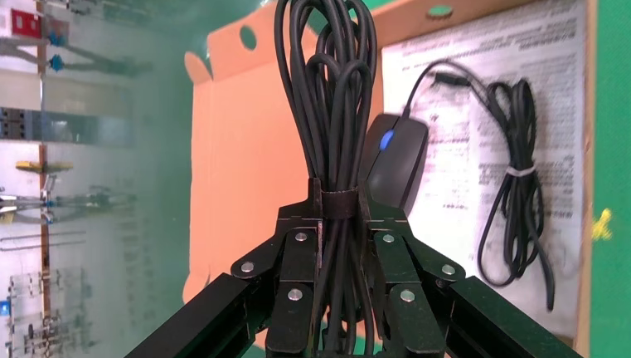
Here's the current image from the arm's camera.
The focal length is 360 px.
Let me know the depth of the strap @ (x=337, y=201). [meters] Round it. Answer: 0.15
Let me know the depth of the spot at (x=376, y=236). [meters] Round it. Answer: 0.12
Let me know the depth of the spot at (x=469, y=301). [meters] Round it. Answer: 0.10
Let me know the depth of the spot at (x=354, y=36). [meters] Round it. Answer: 0.14
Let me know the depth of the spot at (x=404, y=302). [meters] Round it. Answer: 0.09
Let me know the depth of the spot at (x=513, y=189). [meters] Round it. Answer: 0.23
